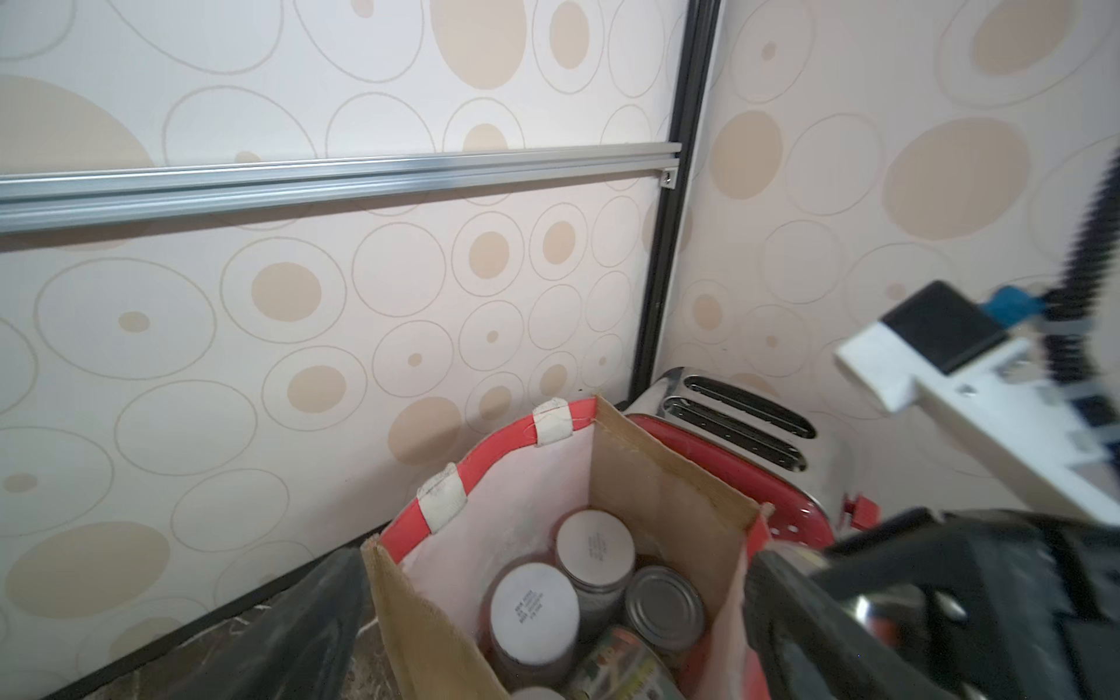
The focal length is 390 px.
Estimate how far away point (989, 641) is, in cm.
10.9
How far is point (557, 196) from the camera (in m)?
0.532
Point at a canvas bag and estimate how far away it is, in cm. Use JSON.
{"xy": [573, 458], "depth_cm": 42.3}
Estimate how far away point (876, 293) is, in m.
0.469
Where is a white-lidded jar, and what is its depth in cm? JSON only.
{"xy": [592, 538], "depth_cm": 42.6}
